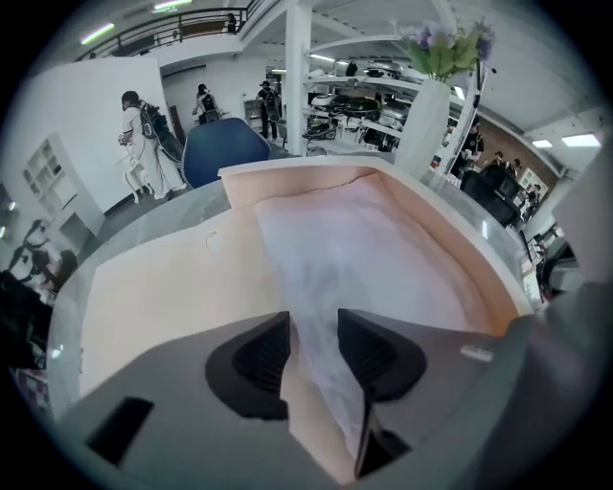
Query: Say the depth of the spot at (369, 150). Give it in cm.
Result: approximately 169.1 centimetres
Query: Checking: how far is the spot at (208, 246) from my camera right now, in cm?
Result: approximately 14.3 centimetres
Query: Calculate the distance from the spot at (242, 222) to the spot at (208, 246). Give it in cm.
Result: approximately 4.9 centimetres
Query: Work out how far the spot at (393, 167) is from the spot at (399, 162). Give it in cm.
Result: approximately 7.8 centimetres
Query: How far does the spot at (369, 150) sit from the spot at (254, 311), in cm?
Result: approximately 221.4 centimetres
